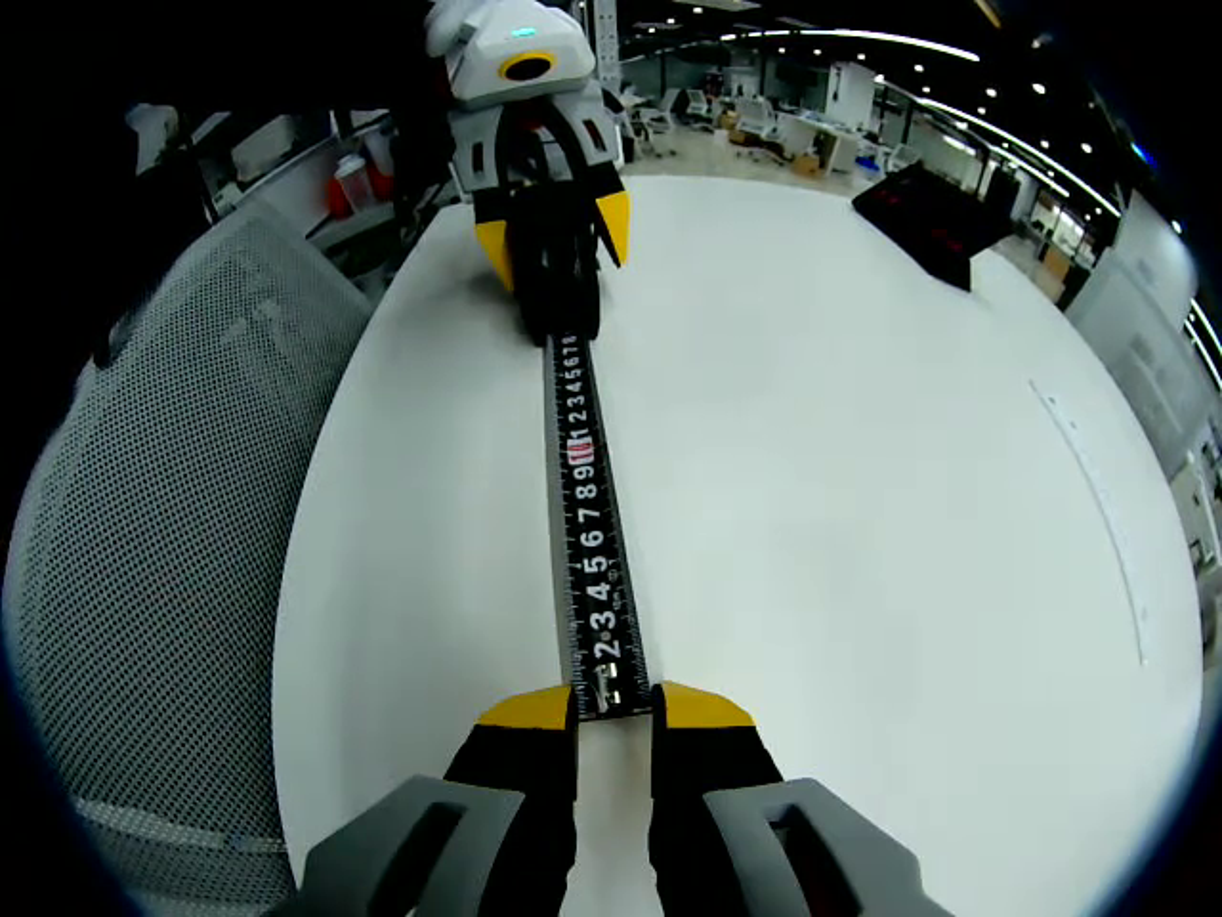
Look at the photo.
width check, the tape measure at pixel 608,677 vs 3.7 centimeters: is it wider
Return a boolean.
False
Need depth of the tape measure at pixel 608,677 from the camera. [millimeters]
117 millimeters.
